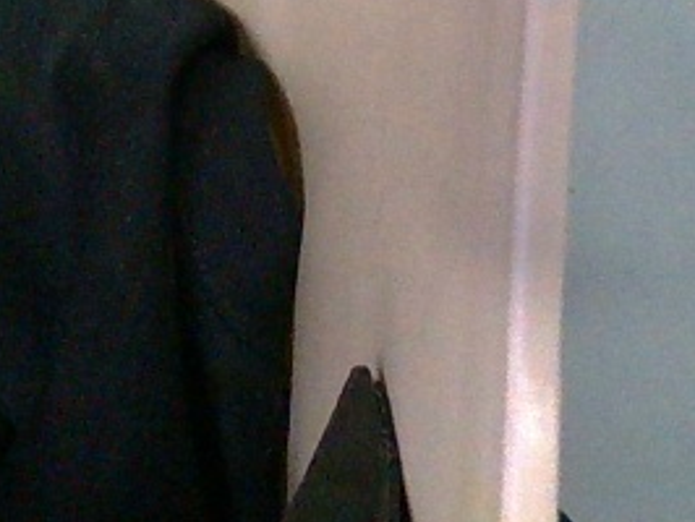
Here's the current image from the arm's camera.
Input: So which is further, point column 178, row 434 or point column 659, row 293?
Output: My answer is point column 659, row 293.
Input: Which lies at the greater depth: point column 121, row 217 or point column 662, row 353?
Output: Farther: point column 662, row 353
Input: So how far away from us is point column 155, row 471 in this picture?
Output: It's about 17.0cm away.
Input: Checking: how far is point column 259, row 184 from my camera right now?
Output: It's about 17.4cm away.
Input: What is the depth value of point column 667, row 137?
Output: Its depth is about 38.6cm.
